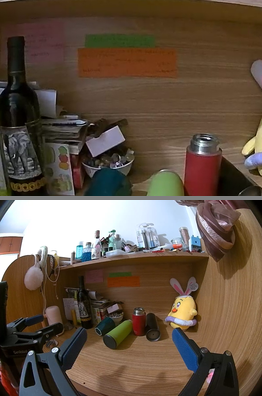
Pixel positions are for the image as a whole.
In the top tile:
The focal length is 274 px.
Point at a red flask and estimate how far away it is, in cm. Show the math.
Pixel: (202, 172)
Opposite edges: (184, 169), (219, 173)
Size in pixels = √((219 - 184)² + (173 - 169)²) = 35 px
Actual size ≈ 5.8 cm
Depth = focal length · actual size / size in pixels = 274 · 5.8 / 35 = 45.4 cm
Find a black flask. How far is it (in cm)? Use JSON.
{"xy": [239, 185], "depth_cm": 43.9}
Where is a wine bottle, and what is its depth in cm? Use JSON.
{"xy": [22, 134], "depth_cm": 37.8}
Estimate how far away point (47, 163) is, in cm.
48.1
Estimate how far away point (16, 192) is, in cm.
40.4
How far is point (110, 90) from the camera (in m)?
0.572
